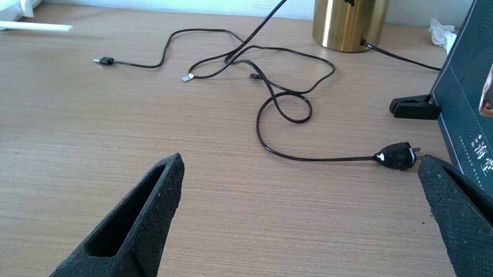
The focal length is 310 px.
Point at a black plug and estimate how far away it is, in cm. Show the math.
Position in the image: (396, 157)
Edges: (391, 168), (400, 142)
Span in the image = √((400 - 391)² + (168 - 142)²) = 28 px
Real span ≈ 3.1 cm
Distance = focal length · real span / span in the image = 310 · 3.1 / 28 = 34.3 cm
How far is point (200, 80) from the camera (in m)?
0.450
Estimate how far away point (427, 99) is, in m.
0.403
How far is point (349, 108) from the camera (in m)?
0.412
